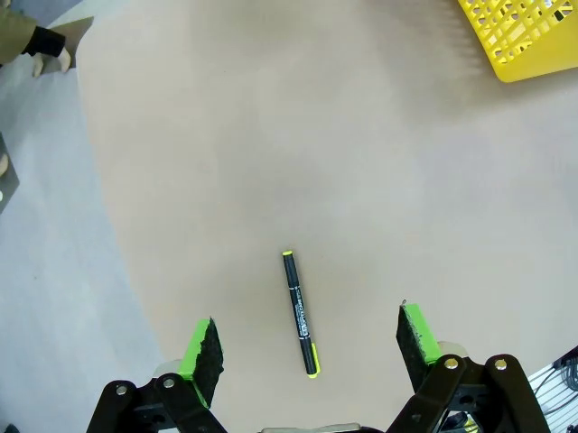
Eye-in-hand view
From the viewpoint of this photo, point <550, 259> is 282 millimeters away.
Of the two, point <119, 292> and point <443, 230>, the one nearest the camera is point <443, 230>.
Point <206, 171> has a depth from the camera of 307 millimeters.
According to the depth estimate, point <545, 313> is 287 millimeters from the camera.
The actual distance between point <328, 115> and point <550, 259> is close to 296 millimeters.
